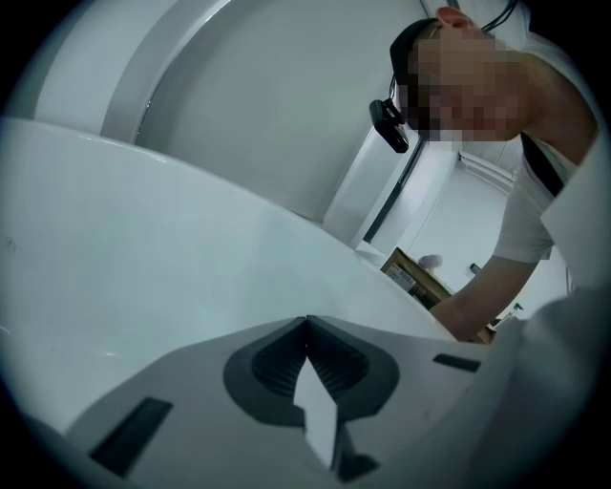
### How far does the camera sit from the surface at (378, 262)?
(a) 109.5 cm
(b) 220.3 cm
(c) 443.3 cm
(a)

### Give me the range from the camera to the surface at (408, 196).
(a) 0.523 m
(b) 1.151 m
(b)

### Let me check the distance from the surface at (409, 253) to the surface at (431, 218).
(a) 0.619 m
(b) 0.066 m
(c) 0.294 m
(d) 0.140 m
(a)

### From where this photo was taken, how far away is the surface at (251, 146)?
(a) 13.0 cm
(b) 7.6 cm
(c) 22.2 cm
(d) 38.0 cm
(d)

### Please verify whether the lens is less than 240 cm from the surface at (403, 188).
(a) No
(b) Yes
(b)

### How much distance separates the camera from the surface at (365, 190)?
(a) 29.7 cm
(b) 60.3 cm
(b)

